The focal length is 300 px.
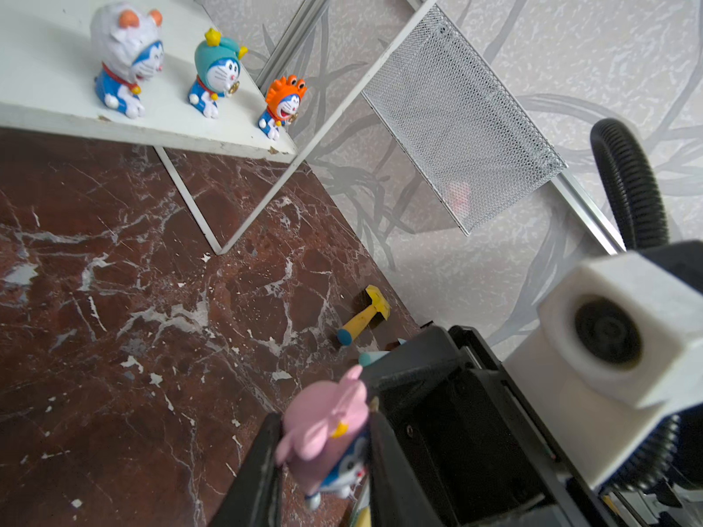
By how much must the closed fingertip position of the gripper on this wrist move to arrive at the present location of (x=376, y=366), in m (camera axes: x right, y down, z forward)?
(0.019, -0.008, 0.037)

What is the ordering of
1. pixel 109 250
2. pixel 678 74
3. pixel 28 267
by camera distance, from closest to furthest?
pixel 28 267 → pixel 109 250 → pixel 678 74

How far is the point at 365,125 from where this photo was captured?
717 mm

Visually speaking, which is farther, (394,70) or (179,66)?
(394,70)

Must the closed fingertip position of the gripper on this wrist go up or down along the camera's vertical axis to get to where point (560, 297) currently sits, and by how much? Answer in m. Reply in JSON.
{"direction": "up", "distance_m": 0.039}

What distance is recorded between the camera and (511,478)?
0.12m

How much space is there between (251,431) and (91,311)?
0.568ft

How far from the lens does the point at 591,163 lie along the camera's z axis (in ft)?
1.90

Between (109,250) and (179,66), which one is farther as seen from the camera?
(109,250)

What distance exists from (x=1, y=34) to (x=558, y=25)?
2.423ft

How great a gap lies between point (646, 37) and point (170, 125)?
0.73m

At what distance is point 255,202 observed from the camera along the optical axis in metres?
0.47

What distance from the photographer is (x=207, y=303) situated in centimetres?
31.3

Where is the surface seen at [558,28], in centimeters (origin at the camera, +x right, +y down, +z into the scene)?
(36.2, -38.9, 55.4)

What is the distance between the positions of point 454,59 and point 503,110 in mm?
135

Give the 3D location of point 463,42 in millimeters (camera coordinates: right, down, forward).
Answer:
(203, -382, 565)

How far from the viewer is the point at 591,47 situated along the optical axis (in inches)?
21.44

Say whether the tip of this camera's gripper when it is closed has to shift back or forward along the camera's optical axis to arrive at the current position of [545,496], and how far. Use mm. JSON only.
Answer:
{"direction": "forward", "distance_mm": 18}

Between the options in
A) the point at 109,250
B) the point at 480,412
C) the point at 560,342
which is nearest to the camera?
the point at 560,342

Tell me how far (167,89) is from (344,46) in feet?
2.09

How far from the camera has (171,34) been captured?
227mm

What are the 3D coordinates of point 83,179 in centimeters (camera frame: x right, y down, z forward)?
(-27.4, -8.0, 27.8)

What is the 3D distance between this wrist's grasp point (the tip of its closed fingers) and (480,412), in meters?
0.08

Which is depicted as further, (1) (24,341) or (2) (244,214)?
(2) (244,214)

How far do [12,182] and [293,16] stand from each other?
0.69 metres

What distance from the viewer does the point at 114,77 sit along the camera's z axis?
0.444 feet

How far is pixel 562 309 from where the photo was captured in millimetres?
111
